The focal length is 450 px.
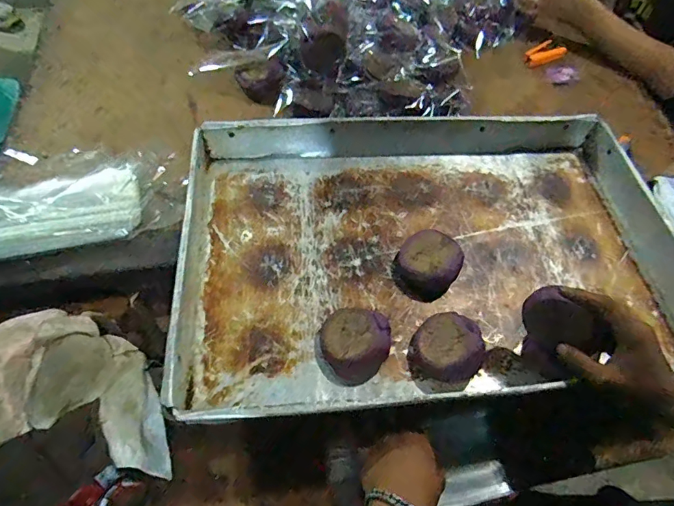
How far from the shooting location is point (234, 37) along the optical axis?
863 mm

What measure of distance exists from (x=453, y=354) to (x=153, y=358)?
343mm

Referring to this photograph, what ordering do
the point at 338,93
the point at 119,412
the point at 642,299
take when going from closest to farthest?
the point at 119,412 → the point at 642,299 → the point at 338,93

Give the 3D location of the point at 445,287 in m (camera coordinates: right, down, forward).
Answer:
(0.134, 0.043, 0.553)

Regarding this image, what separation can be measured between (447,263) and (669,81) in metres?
0.763

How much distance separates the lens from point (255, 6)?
0.854 metres

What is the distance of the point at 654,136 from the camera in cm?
83.5

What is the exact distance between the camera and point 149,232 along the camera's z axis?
2.009ft

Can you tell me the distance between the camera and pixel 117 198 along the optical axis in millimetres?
609

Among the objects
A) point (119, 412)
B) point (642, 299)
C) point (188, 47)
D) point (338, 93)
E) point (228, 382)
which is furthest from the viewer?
point (188, 47)

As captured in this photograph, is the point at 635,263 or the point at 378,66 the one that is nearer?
the point at 635,263

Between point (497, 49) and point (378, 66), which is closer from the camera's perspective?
point (378, 66)

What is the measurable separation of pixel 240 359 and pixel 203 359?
4.0 centimetres

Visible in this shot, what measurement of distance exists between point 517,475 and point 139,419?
39.4cm

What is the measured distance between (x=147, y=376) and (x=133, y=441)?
0.237 feet

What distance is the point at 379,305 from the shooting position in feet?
1.846

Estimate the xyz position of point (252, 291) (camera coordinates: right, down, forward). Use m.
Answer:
(-0.103, 0.047, 0.561)

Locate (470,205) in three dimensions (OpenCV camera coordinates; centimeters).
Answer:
(19.8, -7.1, 66.4)

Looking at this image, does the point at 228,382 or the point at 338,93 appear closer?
the point at 228,382

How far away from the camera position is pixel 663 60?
91.5 centimetres

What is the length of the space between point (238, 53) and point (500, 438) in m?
0.768

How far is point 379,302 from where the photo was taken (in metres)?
0.565

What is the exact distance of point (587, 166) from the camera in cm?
71.0
